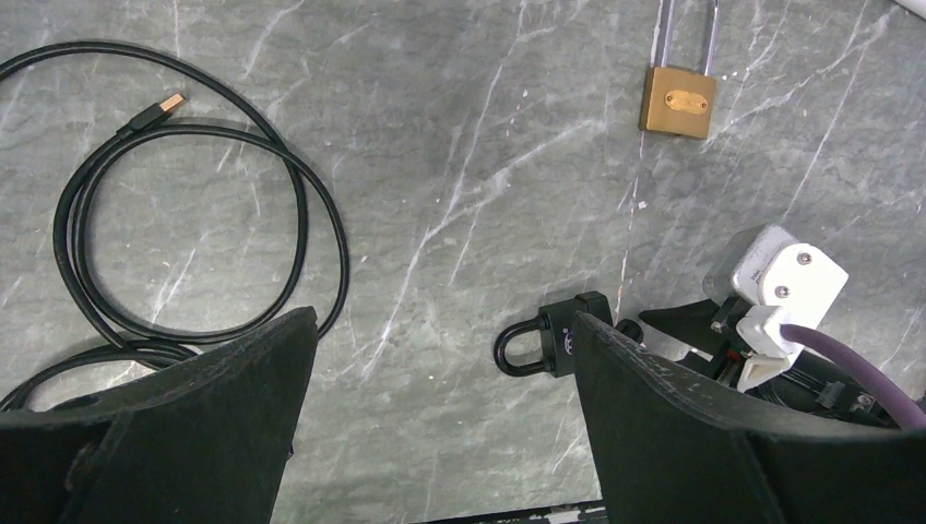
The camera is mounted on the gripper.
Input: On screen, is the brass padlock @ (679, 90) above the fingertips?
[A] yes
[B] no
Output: A
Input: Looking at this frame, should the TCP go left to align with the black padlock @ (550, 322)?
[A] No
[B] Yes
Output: A
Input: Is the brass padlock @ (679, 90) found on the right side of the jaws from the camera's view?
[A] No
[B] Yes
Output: B
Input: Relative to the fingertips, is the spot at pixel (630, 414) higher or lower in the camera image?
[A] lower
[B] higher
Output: A
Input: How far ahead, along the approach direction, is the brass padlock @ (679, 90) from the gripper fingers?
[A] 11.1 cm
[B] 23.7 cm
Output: B
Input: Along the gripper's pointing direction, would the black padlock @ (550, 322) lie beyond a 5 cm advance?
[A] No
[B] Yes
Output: B
